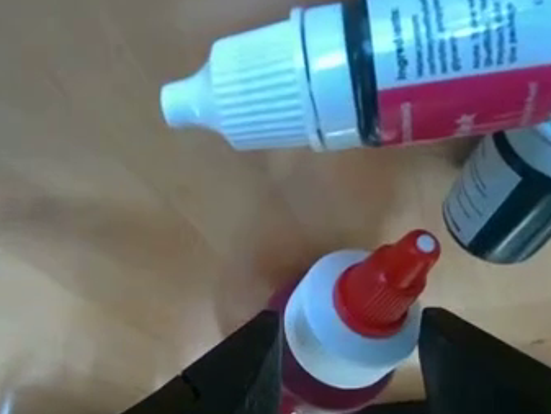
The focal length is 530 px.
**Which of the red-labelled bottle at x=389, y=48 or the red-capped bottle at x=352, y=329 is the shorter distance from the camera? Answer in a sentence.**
It looks like the red-labelled bottle is nearer.

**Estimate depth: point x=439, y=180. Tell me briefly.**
Around 97 mm.

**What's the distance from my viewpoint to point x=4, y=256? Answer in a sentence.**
It's about 118 mm away.

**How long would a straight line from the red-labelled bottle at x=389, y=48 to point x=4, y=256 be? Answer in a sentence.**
I get 100 mm.

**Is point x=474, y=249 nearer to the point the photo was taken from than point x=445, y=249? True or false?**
True

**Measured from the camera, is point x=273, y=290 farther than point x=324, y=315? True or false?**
True

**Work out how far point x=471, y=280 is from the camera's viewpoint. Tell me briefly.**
Depth: 135 mm.

